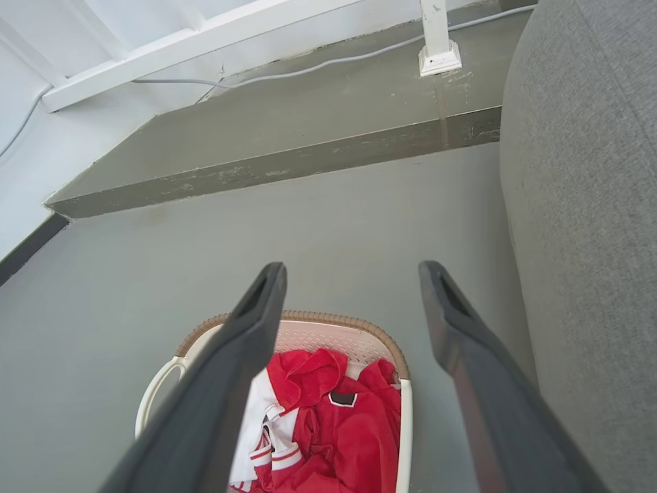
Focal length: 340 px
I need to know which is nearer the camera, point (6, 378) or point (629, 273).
point (629, 273)
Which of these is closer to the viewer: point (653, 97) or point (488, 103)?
point (653, 97)
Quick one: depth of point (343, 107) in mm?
around 632mm
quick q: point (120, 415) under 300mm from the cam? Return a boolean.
false
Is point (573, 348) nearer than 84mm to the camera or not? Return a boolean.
false
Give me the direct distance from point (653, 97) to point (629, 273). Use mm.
around 89mm
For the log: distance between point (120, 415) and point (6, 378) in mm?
around 372mm
